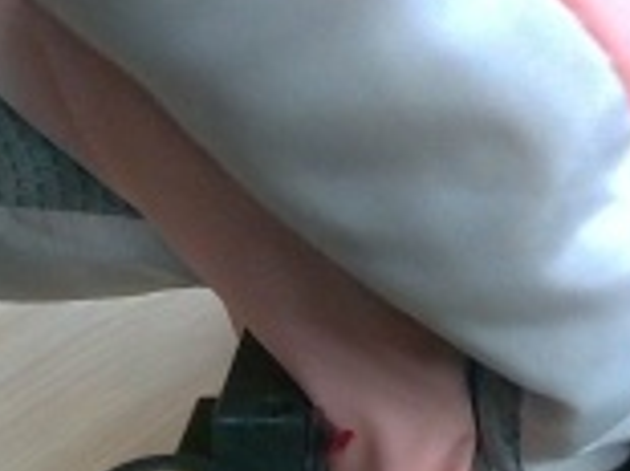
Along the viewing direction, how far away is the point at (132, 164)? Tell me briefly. Estimated at 7.8 cm.
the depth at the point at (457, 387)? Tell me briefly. 8.1 cm.
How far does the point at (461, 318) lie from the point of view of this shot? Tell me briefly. Estimated at 6.9 cm.
